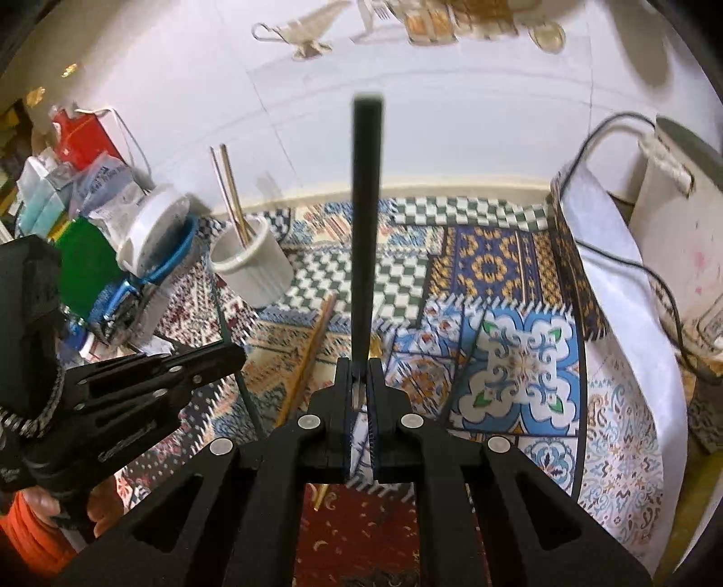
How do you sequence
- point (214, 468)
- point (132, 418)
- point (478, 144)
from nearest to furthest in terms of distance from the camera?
point (214, 468) < point (132, 418) < point (478, 144)

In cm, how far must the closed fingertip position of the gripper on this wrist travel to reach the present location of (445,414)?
14.2

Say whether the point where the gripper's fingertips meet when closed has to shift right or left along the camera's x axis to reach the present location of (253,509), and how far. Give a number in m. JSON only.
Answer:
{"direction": "left", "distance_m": 0.023}

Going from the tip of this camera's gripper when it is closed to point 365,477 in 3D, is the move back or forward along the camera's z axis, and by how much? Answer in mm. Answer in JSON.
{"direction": "forward", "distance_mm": 81}

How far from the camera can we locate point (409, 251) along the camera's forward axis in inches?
13.84

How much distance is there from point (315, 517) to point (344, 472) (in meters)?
0.20

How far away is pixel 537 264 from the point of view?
0.931 feet

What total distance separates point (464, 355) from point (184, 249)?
19.37 inches

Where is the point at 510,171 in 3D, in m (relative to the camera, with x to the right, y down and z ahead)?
(0.216, -0.175, 0.311)

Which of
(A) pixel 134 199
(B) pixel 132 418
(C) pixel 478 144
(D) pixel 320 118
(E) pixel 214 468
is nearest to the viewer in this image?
(E) pixel 214 468

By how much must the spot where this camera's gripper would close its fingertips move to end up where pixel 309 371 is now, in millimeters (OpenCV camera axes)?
(-48, 42, 160)

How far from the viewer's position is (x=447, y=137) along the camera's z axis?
0.30m

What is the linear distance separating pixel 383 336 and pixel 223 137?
404 millimetres

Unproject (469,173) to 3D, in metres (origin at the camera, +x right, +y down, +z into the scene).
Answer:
(0.161, -0.175, 0.337)

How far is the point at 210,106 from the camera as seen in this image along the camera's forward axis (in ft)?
1.05

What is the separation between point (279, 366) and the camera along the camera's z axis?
30.5 cm

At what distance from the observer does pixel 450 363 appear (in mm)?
252

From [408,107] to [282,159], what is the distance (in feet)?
0.70

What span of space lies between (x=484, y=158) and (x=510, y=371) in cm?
27.1

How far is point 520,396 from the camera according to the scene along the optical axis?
0.688 ft

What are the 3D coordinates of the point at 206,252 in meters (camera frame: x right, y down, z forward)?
(-0.298, -0.093, 0.506)

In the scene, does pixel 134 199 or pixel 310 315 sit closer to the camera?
pixel 310 315

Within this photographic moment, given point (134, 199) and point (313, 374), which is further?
point (134, 199)

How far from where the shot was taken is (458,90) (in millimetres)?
246

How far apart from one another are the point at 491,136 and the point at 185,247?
1.751 feet

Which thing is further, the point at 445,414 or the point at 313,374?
the point at 313,374

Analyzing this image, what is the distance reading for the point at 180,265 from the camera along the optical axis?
0.46 metres
